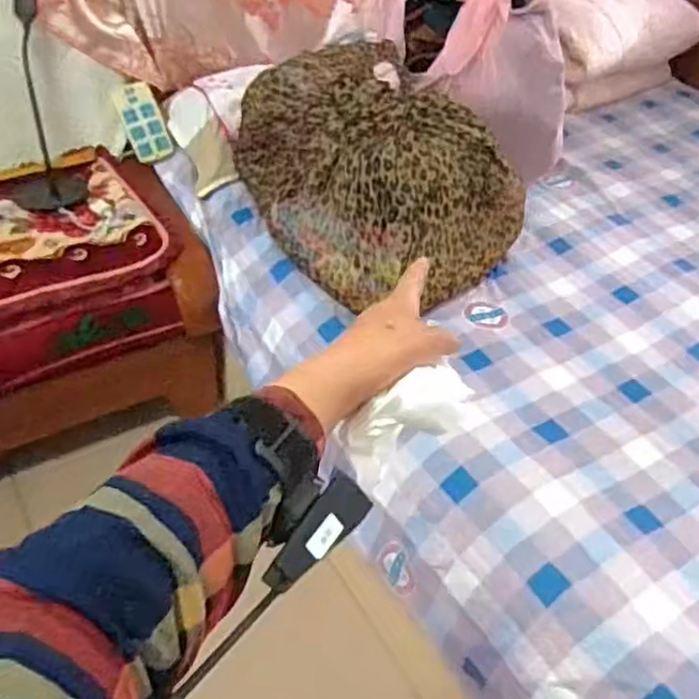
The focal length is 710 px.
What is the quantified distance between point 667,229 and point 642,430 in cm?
64.5

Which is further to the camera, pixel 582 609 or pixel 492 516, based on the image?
pixel 492 516

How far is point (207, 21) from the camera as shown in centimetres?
173.2

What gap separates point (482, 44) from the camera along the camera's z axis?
147.9 centimetres

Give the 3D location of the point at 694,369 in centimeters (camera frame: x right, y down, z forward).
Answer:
(65.5, 3.8, 131.1)

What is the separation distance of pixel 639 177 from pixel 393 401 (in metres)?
1.529

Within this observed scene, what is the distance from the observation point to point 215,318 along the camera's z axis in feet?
5.062

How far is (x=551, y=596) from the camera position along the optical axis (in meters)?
0.997

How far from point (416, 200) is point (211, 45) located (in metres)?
0.853

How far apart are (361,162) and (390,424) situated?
838 millimetres

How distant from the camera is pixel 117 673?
0.949ft

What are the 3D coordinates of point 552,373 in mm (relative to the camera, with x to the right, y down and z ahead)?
(379, 43, 1303)

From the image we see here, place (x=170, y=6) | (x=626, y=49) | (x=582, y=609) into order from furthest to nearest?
(x=626, y=49) > (x=170, y=6) > (x=582, y=609)

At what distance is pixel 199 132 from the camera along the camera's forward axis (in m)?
1.685

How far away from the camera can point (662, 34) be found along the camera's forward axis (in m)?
1.952

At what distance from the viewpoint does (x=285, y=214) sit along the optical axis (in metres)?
1.395

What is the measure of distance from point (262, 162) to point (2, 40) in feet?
2.538

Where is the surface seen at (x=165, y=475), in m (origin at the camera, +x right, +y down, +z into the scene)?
(-0.086, 0.059, 0.350)

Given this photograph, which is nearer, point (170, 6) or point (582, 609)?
point (582, 609)

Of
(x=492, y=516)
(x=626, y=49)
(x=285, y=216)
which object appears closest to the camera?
(x=492, y=516)

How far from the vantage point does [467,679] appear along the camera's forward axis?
43.92 inches

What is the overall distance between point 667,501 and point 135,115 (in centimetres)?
140.5

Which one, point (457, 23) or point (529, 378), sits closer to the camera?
point (529, 378)
